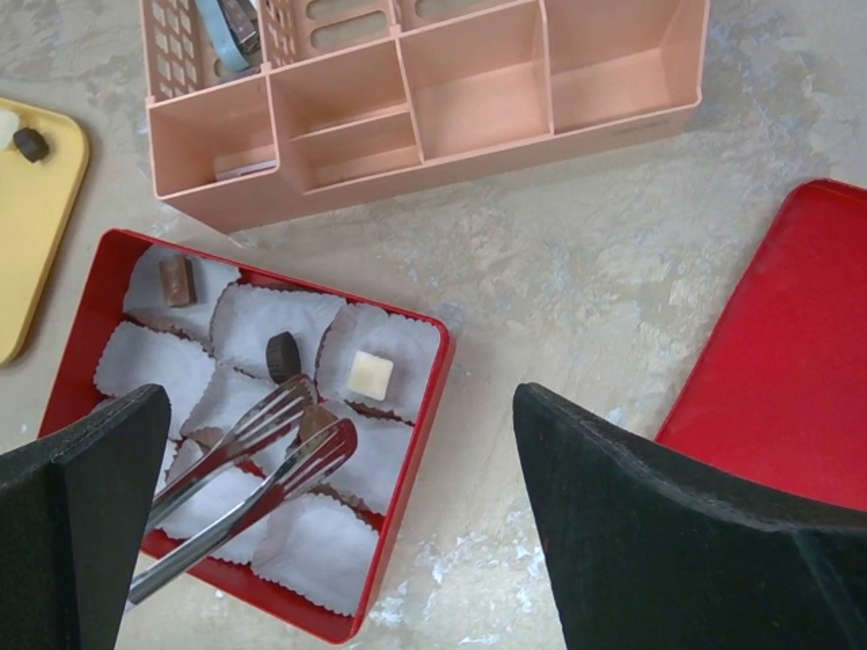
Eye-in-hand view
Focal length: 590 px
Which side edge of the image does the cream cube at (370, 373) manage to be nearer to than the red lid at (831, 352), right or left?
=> Left.
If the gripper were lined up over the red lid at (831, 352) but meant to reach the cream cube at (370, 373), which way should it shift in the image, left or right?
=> Left.
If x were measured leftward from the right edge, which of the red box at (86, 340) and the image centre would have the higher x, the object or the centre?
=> The object.
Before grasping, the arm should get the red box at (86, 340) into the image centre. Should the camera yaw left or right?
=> Left.
